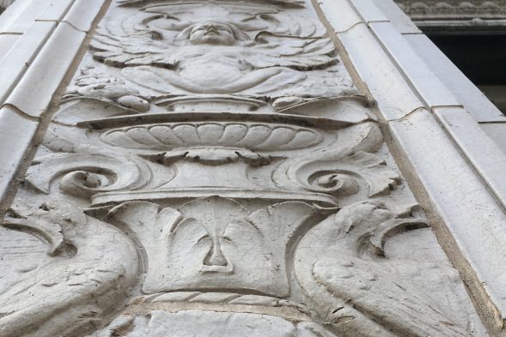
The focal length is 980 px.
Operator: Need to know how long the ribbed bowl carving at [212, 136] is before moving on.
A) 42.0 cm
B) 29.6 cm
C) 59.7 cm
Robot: B
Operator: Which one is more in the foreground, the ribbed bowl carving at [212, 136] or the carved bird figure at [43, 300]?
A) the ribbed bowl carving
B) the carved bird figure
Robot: B
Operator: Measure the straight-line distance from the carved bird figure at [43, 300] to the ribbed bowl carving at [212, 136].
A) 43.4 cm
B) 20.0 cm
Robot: A
